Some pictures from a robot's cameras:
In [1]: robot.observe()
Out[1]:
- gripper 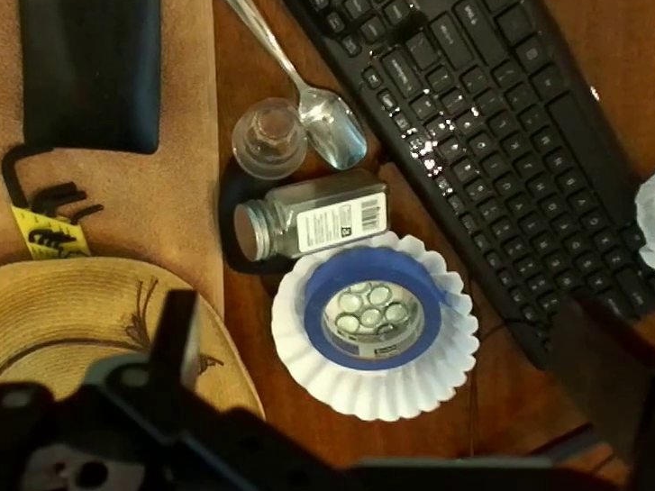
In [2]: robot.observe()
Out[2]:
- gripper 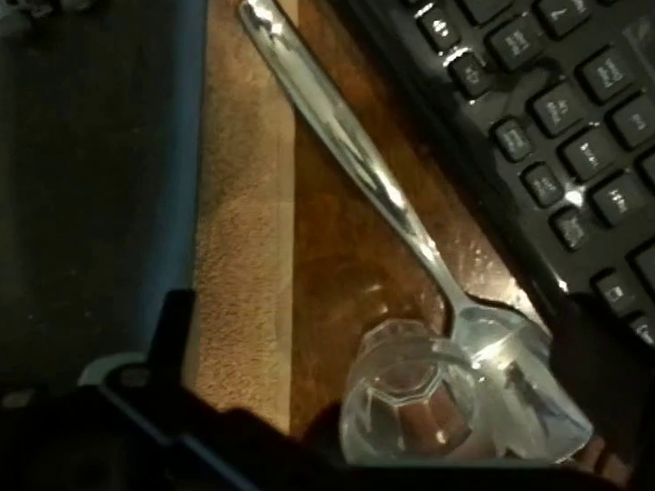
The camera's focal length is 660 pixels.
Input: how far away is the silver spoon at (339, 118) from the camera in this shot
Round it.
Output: 25 cm.
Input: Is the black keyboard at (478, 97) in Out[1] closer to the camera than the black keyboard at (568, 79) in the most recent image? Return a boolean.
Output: False
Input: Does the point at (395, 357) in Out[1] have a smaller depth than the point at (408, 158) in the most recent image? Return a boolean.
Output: False
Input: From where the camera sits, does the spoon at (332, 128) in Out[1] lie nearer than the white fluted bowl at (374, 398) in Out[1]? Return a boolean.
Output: True
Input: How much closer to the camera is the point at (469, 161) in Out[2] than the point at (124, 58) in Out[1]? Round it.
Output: 22 cm.
